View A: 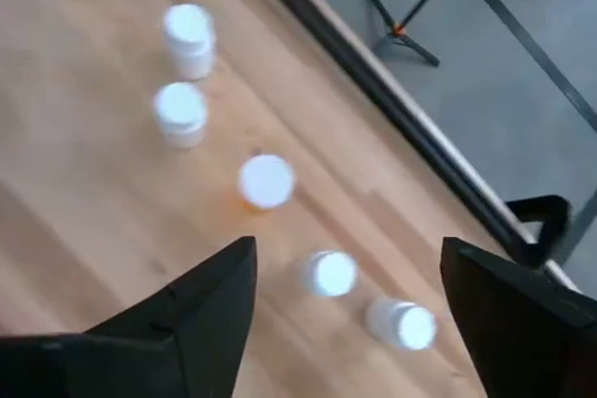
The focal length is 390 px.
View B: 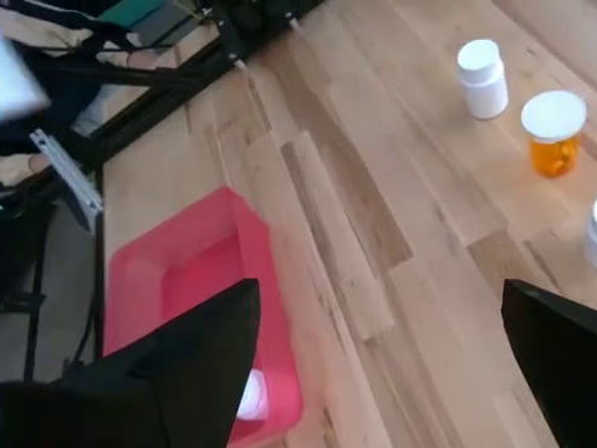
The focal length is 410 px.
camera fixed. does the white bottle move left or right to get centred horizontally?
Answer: left
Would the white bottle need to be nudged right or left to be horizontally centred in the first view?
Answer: right
